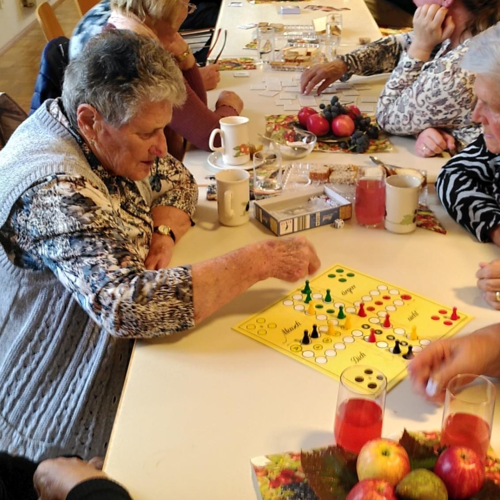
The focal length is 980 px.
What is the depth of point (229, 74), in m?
2.734
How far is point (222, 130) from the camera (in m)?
2.112
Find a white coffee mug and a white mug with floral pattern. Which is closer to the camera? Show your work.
White coffee mug: pixel (401, 203), depth ≈ 180.5 cm
White mug with floral pattern: pixel (232, 140), depth ≈ 212.0 cm
Comparison: 180.5 < 212.0
Answer: white coffee mug
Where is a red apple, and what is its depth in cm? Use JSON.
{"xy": [382, 460], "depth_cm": 123.8}
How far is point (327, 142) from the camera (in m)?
2.255
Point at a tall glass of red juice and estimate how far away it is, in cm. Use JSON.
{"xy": [359, 407], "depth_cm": 132.2}
